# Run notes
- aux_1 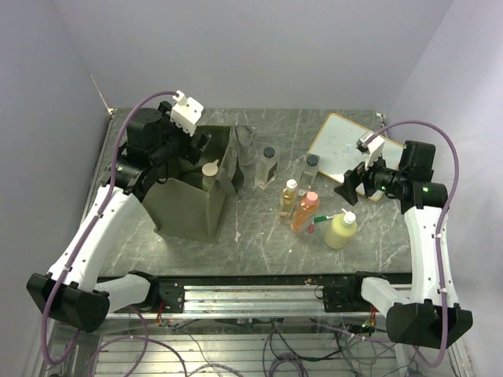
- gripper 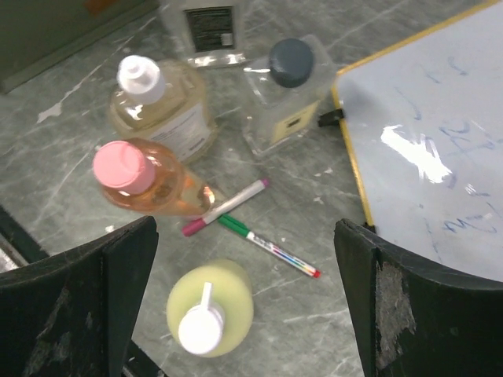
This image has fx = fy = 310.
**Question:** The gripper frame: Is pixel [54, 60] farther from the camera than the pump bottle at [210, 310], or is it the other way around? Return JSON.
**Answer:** {"estimate": "pixel [54, 60]"}

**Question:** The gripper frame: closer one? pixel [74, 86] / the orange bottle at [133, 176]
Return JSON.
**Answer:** {"estimate": "orange bottle at [133, 176]"}

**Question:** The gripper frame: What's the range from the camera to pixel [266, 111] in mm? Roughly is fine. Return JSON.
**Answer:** {"estimate_mm": 254}

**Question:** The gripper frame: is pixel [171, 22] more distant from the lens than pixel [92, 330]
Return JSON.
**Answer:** {"estimate": true}

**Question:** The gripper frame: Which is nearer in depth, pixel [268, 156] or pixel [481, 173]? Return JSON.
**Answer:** {"estimate": "pixel [481, 173]"}

